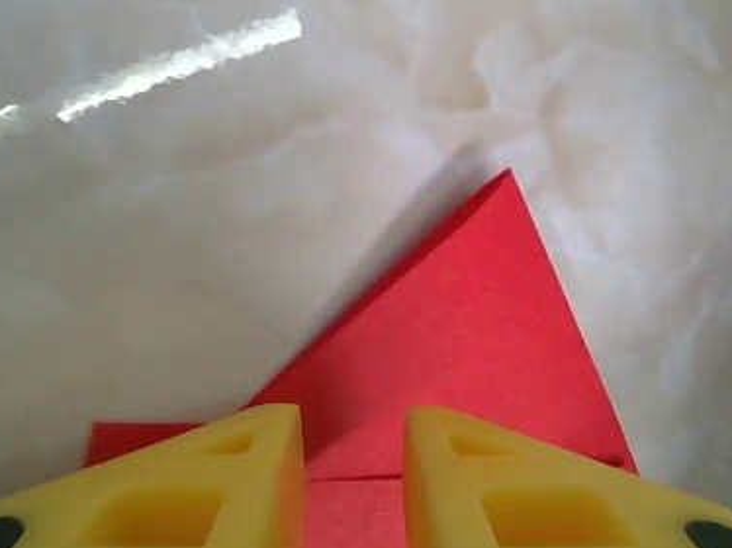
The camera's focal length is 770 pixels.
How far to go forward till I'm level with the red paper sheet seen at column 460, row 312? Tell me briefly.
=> The red paper sheet seen at column 460, row 312: 2.1 cm.
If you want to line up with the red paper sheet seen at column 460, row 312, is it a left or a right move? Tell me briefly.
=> That's right.
